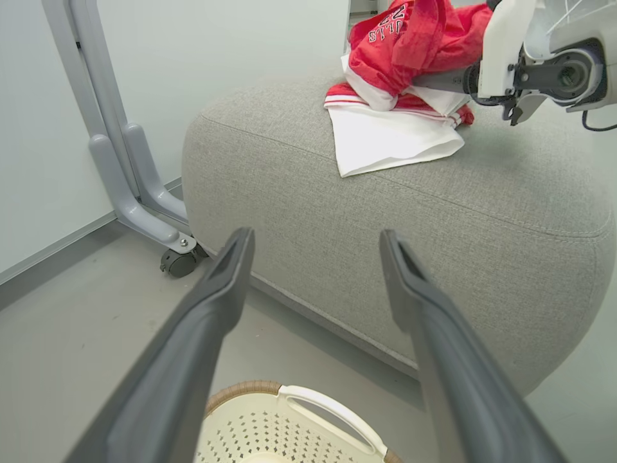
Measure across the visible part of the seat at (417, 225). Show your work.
Real size ≈ 55.7 cm
Edges: (182, 164), (611, 277)
Apparent size = √((611 - 182)² + (277 - 164)²) = 444 px
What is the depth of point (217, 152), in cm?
44.1
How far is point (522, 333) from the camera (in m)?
0.318
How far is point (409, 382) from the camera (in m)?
0.531
